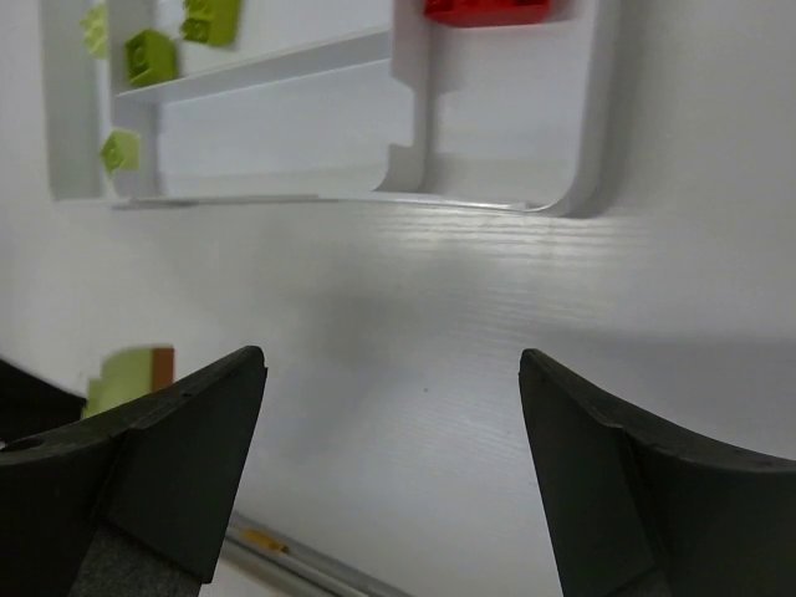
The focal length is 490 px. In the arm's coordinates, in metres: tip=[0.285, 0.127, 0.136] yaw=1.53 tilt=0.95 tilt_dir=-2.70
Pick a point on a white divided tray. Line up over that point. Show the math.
White divided tray: at (314, 111)
Where the gripper would land: (526, 319)
Gap right in the image ~ -0.137 m
Gap up in the image ~ 0.124 m
Image right, in the arm's axes = (cos(yaw), sin(yaw)) = (cos(1.53), sin(1.53)) = (0.041, 0.999)
Image up, in the arm's axes = (-sin(yaw), cos(yaw)) = (-0.999, 0.041)
Move = gap right * image right + gap up * image up = -0.137 * (0.041, 0.999) + 0.124 * (-0.999, 0.041) = (-0.129, -0.132) m
Target = tip + move = (0.285, 0.127) + (-0.129, -0.132) = (0.156, -0.005) m
Length of the move = sqrt((-0.129)**2 + (-0.132)**2) = 0.185 m
Already lined up (within 0.02 m)? 0.185 >= 0.02, so no
